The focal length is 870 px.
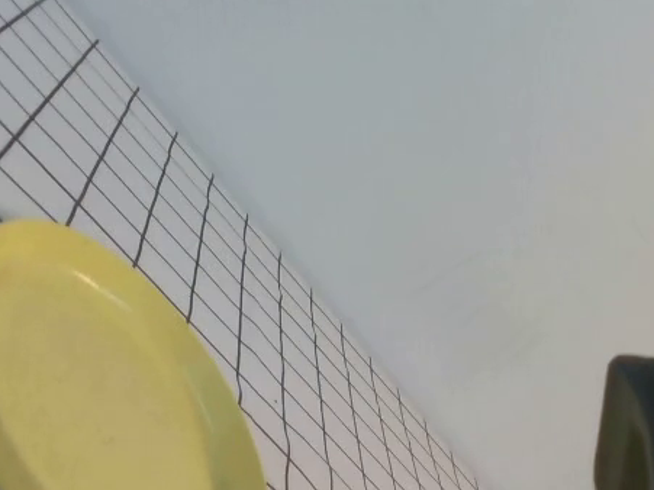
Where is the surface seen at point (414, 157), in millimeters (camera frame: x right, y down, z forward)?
(79, -80, 790)

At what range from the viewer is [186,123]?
2.513 feet

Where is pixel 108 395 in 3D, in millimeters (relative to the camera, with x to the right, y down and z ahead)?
(-100, 69, 406)

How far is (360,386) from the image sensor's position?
2.522ft

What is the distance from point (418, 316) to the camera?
2.838 feet

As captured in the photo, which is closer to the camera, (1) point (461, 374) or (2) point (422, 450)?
(2) point (422, 450)

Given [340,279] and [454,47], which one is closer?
[454,47]

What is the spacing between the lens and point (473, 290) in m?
0.855

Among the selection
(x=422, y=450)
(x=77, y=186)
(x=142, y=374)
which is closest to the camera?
(x=142, y=374)

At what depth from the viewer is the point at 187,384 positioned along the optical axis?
0.472 m

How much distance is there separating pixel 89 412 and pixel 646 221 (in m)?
0.609

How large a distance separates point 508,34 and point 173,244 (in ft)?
1.135

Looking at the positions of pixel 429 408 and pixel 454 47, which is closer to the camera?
pixel 454 47

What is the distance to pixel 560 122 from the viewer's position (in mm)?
782

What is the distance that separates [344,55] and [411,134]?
0.093 meters

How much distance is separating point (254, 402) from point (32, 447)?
227 millimetres

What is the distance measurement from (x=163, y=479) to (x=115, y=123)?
0.327 metres

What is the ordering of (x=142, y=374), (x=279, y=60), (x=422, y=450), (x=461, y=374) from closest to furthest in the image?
(x=142, y=374), (x=279, y=60), (x=422, y=450), (x=461, y=374)

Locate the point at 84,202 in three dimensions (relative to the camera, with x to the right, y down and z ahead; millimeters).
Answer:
(-143, -25, 521)

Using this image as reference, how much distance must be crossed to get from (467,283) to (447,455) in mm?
178

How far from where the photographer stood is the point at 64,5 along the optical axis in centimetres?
71.9

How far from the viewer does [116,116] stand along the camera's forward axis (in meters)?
0.664

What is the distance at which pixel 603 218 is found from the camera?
2.710ft
